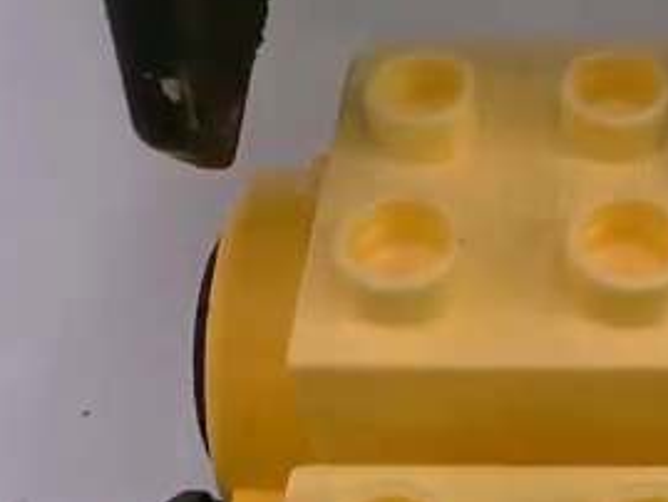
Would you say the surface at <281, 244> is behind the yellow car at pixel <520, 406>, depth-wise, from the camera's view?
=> Yes.
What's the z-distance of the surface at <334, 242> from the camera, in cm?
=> 7.8
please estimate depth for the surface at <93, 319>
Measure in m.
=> 0.130
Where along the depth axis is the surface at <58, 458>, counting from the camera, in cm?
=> 12.0
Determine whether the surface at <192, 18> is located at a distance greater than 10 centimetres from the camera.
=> No.
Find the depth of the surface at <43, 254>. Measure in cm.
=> 13.8
